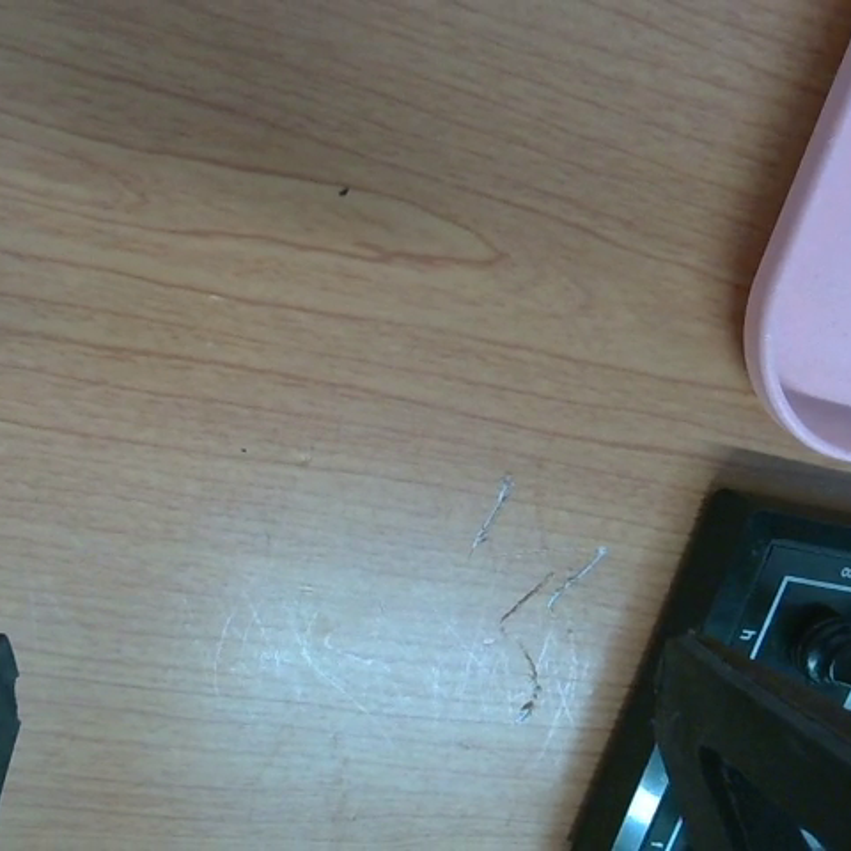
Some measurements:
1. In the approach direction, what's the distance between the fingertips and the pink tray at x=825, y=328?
8.5 centimetres
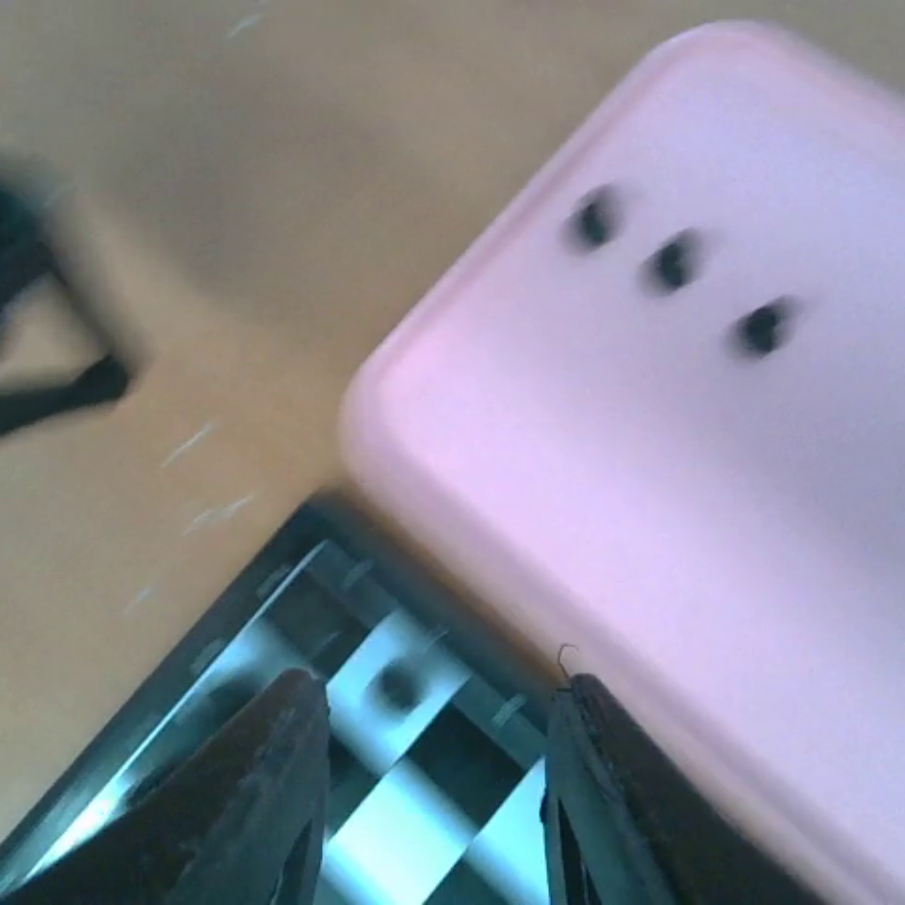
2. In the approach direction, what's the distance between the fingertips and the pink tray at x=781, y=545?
13.2 centimetres
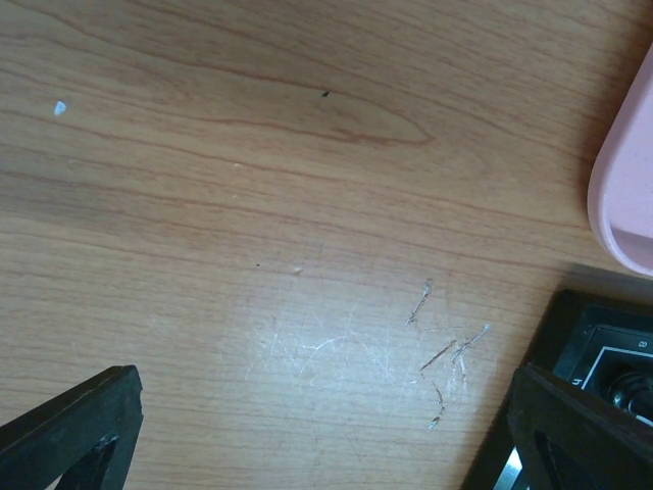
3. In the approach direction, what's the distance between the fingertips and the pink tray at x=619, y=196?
6.5 centimetres
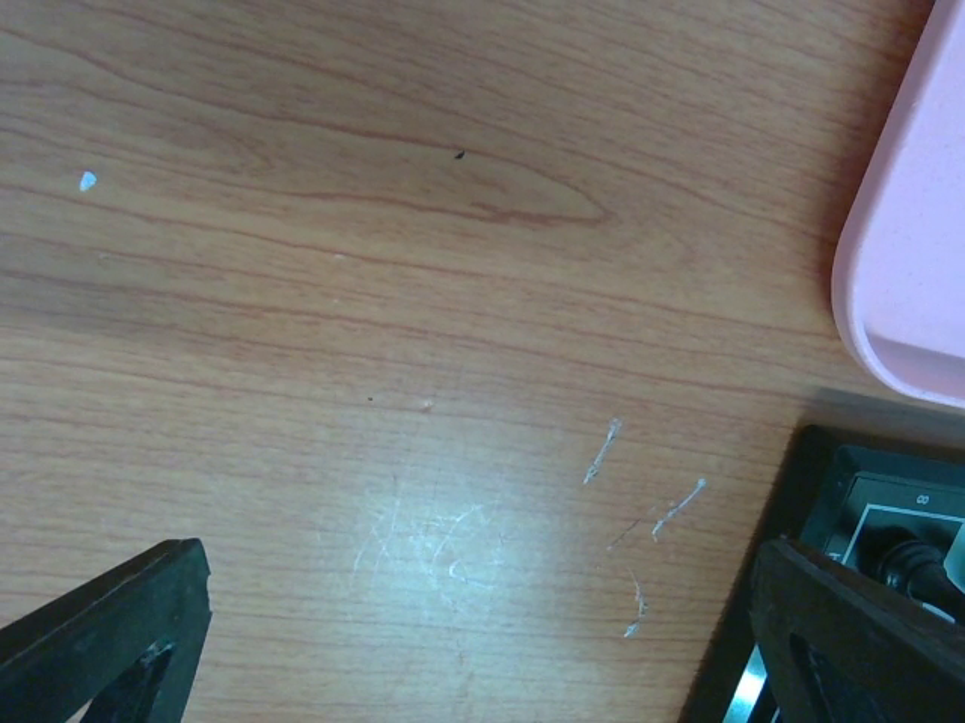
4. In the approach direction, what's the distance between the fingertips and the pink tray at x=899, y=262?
7.4 centimetres
